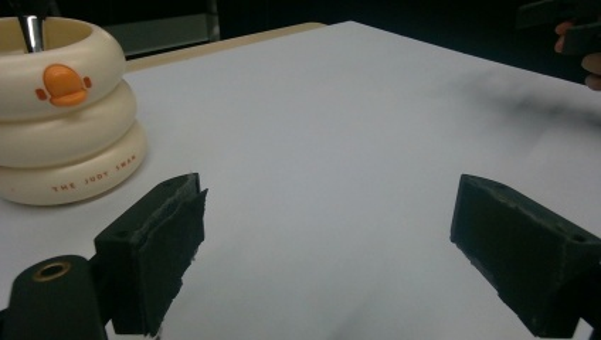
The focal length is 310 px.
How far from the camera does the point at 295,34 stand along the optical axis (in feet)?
1.767

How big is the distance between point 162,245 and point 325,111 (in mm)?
282

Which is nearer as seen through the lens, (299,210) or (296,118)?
(299,210)

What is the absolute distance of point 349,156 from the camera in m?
0.273

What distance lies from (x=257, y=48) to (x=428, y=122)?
0.912ft

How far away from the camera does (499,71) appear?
48.8 cm

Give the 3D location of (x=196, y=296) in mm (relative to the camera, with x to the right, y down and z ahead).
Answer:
(-55, 68, 163)

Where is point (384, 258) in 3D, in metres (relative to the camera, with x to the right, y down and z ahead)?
(0.054, 0.056, 0.192)

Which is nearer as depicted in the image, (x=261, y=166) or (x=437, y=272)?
(x=437, y=272)

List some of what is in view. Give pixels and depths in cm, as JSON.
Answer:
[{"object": "holder", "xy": [64, 112], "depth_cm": 17.5}]

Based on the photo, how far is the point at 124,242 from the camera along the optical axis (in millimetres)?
60

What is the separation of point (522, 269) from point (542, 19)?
15.85 inches

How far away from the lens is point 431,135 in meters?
0.315

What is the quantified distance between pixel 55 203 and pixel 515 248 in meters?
0.242

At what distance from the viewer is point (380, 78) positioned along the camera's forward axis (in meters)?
0.421

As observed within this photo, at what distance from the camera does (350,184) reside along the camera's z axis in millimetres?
244

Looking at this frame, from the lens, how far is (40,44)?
0.200 m

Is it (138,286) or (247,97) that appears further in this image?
(247,97)
